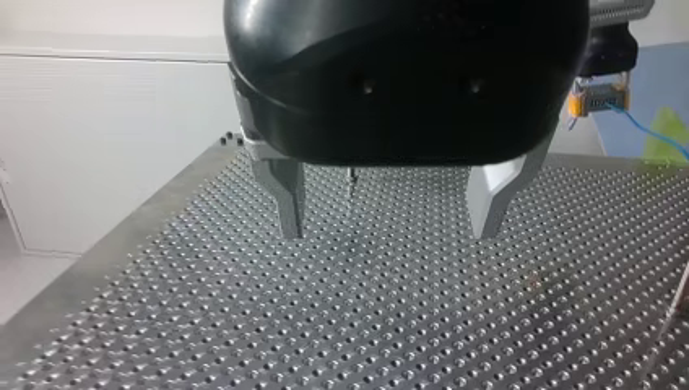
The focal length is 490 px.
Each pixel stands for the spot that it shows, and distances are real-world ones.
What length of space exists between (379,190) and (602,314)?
0.321m

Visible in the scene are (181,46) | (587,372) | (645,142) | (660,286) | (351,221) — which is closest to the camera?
(587,372)

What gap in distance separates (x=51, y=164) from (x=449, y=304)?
146.7 centimetres

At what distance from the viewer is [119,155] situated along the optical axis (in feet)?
4.776

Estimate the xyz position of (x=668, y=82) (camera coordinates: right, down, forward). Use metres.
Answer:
(0.680, -0.274, 1.056)

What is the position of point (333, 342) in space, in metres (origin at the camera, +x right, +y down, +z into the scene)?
(-0.014, 0.112, 0.422)

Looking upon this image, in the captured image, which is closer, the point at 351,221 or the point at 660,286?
the point at 660,286

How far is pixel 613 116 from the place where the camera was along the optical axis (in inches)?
39.01

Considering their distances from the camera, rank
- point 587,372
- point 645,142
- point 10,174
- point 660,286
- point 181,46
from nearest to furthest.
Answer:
1. point 587,372
2. point 660,286
3. point 645,142
4. point 181,46
5. point 10,174

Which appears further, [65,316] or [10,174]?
[10,174]

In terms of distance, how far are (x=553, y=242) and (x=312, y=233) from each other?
277 mm

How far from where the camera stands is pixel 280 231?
0.583 meters

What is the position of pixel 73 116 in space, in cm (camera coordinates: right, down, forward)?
(-78.9, -26.9, 141.7)

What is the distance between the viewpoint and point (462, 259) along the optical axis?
0.536 m

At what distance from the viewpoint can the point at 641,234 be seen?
59.1cm

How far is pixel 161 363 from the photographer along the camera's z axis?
15.65 inches

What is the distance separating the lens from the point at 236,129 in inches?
53.53

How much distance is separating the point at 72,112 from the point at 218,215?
1.055m

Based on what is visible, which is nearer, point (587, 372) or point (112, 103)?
point (587, 372)

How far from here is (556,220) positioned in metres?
0.619

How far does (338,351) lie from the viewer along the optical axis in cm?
41.1

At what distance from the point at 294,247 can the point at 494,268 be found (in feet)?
0.713

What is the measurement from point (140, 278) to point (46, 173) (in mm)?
1278
